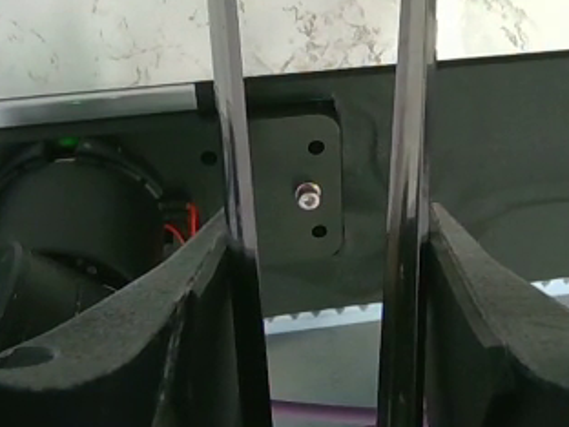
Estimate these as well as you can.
(1) Can you tell how far the surface at (x=542, y=161) is from the camera?
[A] 294 mm
[B] 580 mm
Solution: A
(2) How far is the surface at (x=292, y=183) to the surface at (x=542, y=161)?
[A] 107 mm
[B] 35 mm
[C] 74 mm
[D] 51 mm
Solution: A
(3) Which is farther out, the surface at (x=292, y=183) or the surface at (x=61, y=0)?
[A] the surface at (x=292, y=183)
[B] the surface at (x=61, y=0)
Solution: A
